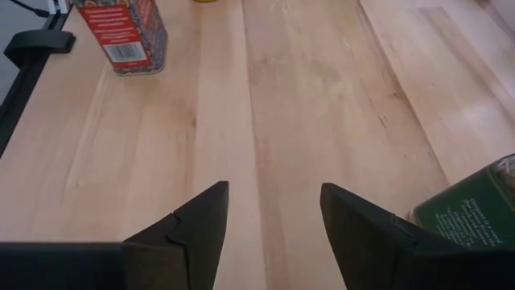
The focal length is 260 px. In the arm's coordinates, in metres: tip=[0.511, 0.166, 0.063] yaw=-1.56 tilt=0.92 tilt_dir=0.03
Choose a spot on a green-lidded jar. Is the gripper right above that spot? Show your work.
Green-lidded jar: pixel (469, 213)
Where the gripper would land: (274, 233)
Gap right in the picture ≈ 0.092 m
Gap up in the picture ≈ -0.004 m
Picture right, in the arm's axes = (cos(yaw), sin(yaw)) = (cos(-1.56), sin(-1.56)) = (0.011, -1.000)
Picture up, in the arm's axes = (-sin(yaw), cos(yaw)) = (1.000, 0.011)
Move = gap right × picture right + gap up × picture up = 0.092 × (0.011, -1.000) + (-0.004) × (1.000, 0.011) = (-0.003, -0.092) m
New position = tip + move = (0.511, 0.166) + (-0.003, -0.092) = (0.508, 0.074) m
Length of the move = √((-0.003)² + (-0.092)²) = 0.092 m
Lined up (within 0.02 m)? 0.092 ≥ 0.02, so no
